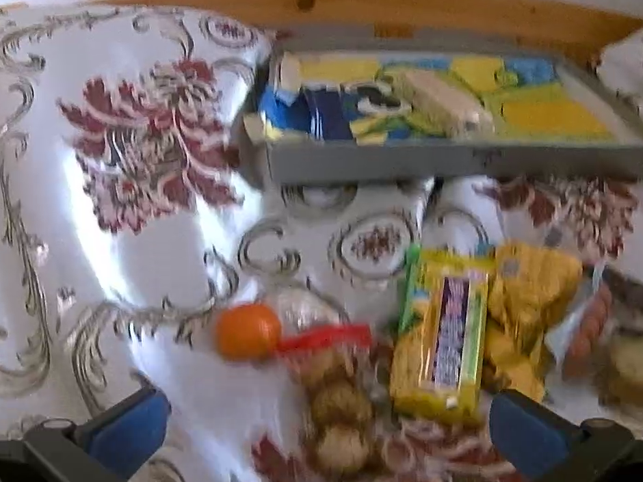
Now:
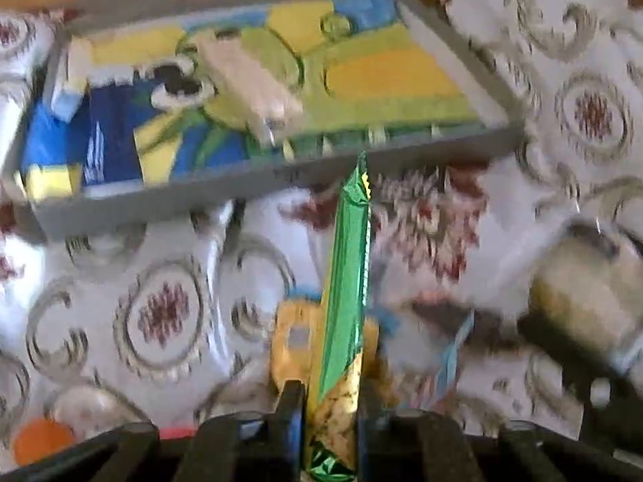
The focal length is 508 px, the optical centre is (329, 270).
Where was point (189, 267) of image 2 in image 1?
[399, 213]
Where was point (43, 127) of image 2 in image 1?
[270, 102]
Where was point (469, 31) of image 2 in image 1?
[616, 86]
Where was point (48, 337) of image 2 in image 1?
[260, 252]
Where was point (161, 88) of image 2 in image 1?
[365, 100]
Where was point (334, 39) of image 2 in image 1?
[505, 87]
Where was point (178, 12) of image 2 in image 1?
[376, 49]
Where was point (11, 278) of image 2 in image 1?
[231, 204]
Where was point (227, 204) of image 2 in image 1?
[430, 178]
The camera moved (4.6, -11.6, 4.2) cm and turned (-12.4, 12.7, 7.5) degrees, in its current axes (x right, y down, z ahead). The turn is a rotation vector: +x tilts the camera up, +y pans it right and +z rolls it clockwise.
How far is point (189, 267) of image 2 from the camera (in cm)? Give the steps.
In image 1: (399, 213)
Lens distortion: small
Corrected for the turn = (399, 213) rotated by (12.4, -12.7, -7.5) degrees = (270, 96)
Disparity in y = 96 - 267 = -171 px
Pixels from centre = 96 - 270 = -174 px
Depth = (focal length × move down - pixels from centre × move ahead) / disparity = (508 × (-11.6) - (-174) × 4.2) / (-171) = (-5892.8 - (-730.8)) / (-171) = -5162 / (-171) = 30.2 cm
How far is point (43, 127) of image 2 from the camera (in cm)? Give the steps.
In image 1: (270, 102)
Lens distortion: too large to triangulate
Depth ≈ 31.9 cm
